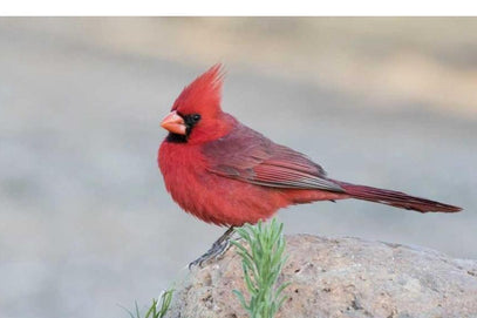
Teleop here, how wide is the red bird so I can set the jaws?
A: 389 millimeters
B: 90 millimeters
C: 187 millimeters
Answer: B
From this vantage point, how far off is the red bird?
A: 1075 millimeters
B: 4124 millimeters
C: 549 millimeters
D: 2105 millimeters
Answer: A
